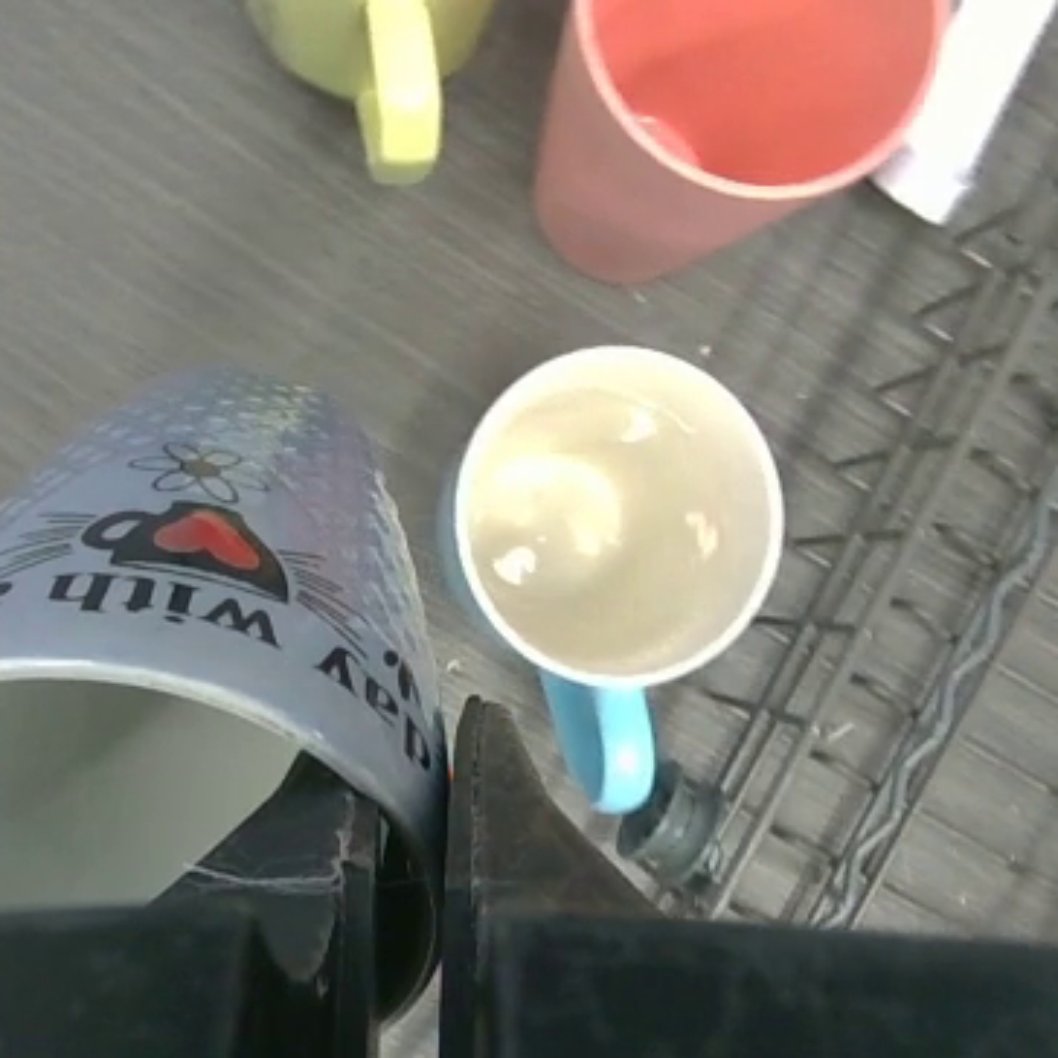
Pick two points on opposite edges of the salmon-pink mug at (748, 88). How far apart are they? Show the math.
Physical span ≈ 8.6 cm
Edges: (553, 88), (925, 88)
Apparent span = 925 − 553 = 372 px
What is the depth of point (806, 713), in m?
0.384
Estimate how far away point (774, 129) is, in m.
0.329
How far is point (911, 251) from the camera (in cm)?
38.7
